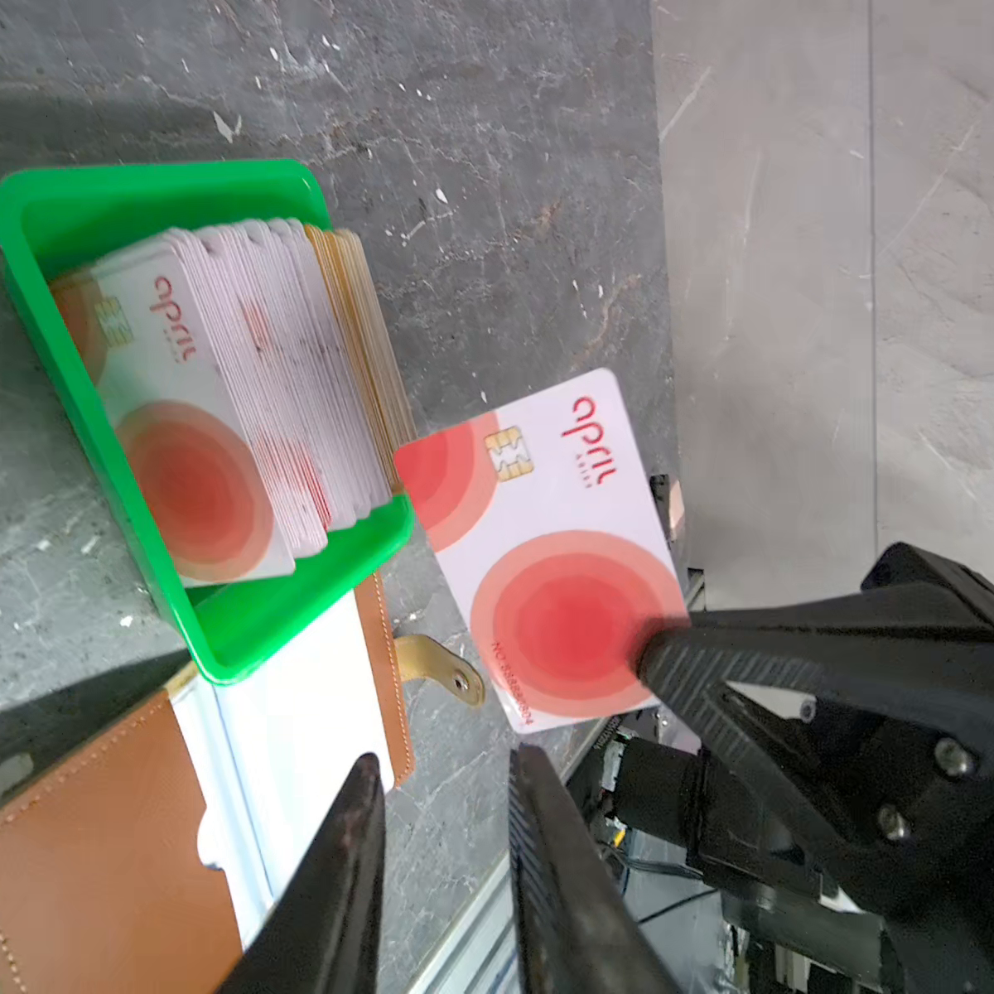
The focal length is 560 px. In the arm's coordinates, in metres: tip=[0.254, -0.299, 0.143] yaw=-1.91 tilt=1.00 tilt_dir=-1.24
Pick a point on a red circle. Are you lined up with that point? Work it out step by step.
Red circle: pixel (195, 470)
Spot straight below the gripper: (122, 666)
Error right in the image ≈ 0.002 m
Error up in the image ≈ 0.056 m
Image right, in the arm's axes = (cos(yaw), sin(yaw)) = (cos(-1.91), sin(-1.91)) = (-0.333, -0.943)
Image up, in the arm's axes = (-sin(yaw), cos(yaw)) = (0.943, -0.333)
Move = error right · image right + error up · image up = 0.002 · (-0.333, -0.943) + 0.056 · (0.943, -0.333) = (0.052, -0.021) m
Target = tip + move = (0.254, -0.299) + (0.052, -0.021) = (0.306, -0.320) m
Length of the move = √(0.052² + (-0.021)²) = 0.056 m
Lined up (within 0.02 m)? 0.056 ≥ 0.02, so no
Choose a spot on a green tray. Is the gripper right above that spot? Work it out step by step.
Green tray: pixel (68, 215)
Spot straight below the gripper: (122, 666)
Error right in the image ≈ -0.033 m
Error up in the image ≈ 0.111 m
Image right, in the arm's axes = (cos(yaw), sin(yaw)) = (cos(-1.91), sin(-1.91)) = (-0.333, -0.943)
Image up, in the arm's axes = (-sin(yaw), cos(yaw)) = (0.943, -0.333)
Move = error right · image right + error up · image up = -0.033 · (-0.333, -0.943) + 0.111 · (0.943, -0.333) = (0.116, -0.006) m
Target = tip + move = (0.254, -0.299) + (0.116, -0.006) = (0.370, -0.305) m
Length of the move = √(0.116² + (-0.006)²) = 0.116 m
Lined up (within 0.02 m)? 0.116 ≥ 0.02, so no
